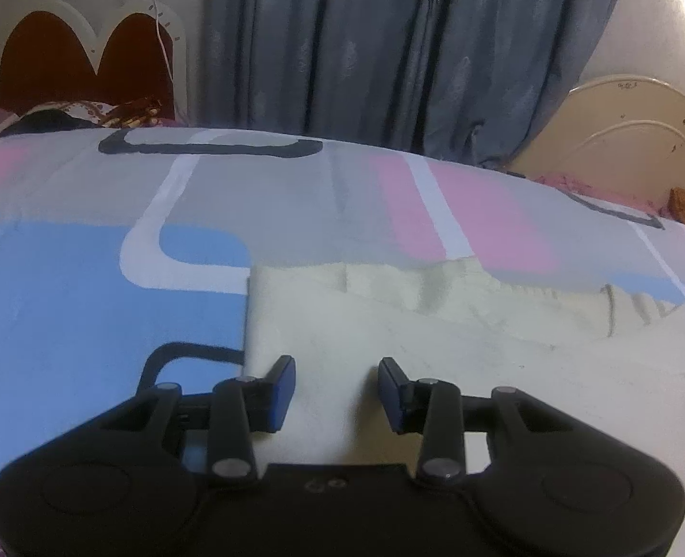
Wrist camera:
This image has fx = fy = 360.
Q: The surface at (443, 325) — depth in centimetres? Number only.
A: 19.4
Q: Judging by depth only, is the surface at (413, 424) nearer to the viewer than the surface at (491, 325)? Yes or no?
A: Yes
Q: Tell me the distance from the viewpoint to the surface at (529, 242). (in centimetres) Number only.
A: 28.7
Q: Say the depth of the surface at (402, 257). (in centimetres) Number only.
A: 24.3
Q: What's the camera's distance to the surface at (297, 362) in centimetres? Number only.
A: 16.3
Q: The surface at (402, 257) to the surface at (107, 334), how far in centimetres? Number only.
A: 19.2
